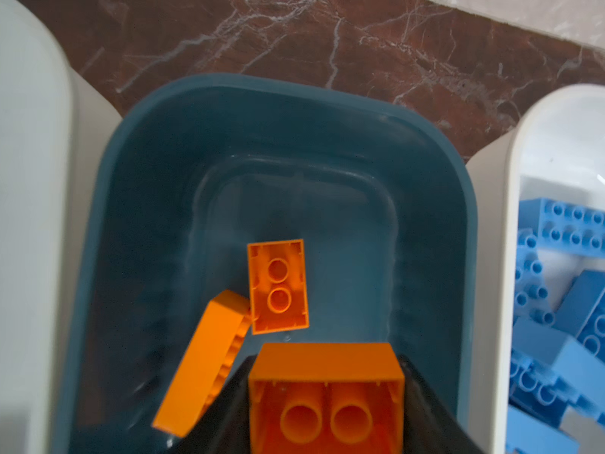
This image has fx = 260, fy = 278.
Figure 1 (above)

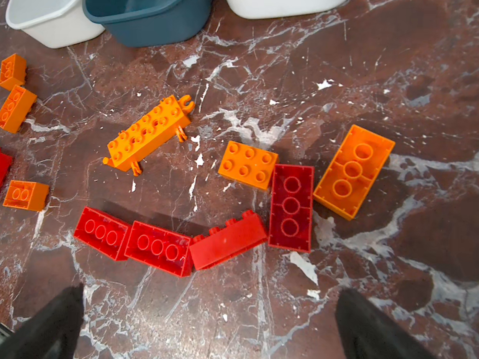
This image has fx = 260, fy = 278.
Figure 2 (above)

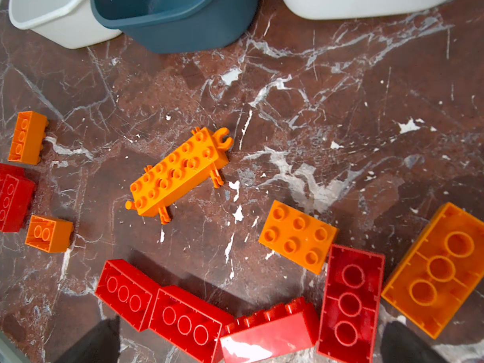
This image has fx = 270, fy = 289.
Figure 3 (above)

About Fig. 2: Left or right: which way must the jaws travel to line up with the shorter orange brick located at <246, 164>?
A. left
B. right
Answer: B
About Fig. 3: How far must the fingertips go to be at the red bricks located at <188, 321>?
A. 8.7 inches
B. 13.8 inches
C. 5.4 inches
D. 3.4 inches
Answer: C
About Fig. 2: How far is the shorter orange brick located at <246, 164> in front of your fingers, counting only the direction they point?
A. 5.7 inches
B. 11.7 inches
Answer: A
